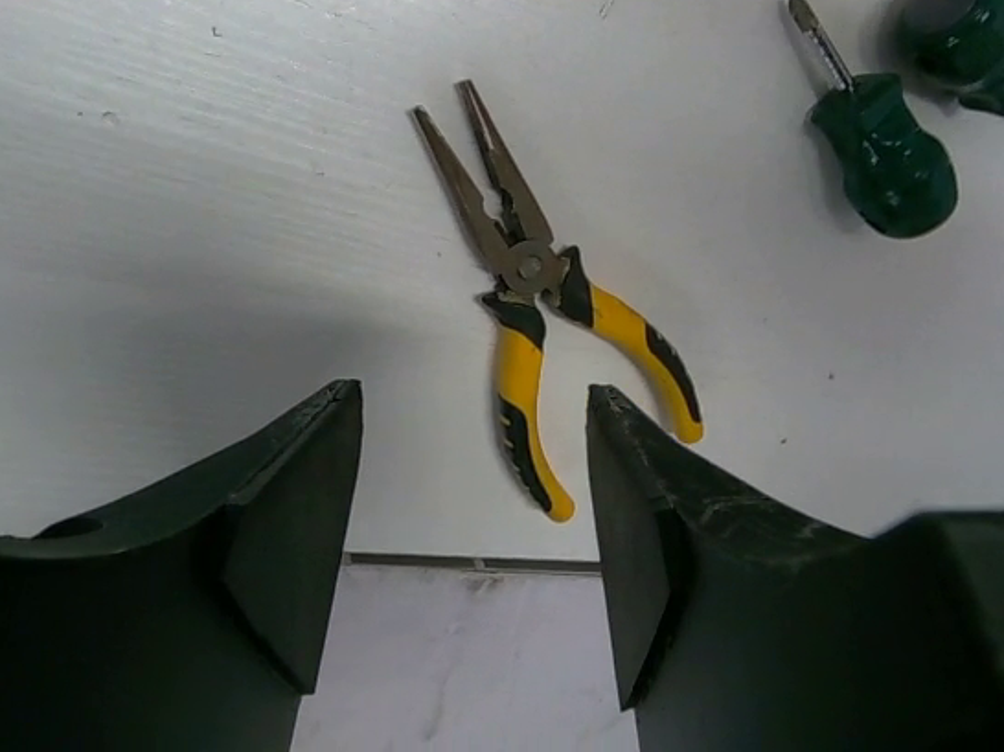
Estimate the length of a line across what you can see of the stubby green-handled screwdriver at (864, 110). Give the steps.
Actual size ≈ 8.2 cm
Endpoints: (823, 27), (926, 233)
Size in pixels = √((926 - 823)² + (233 - 27)²) = 230 px
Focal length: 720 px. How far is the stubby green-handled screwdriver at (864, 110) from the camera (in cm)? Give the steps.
Distance = focal length × actual size / size in pixels = 720 × 8.2 / 230 = 25.7 cm
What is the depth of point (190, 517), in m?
0.078
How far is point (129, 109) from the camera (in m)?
0.187
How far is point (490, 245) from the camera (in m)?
0.223
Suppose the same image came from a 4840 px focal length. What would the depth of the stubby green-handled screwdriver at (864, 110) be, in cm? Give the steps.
Distance = focal length × actual size / size in pixels = 4840 × 8.2 / 230 = 172.6 cm
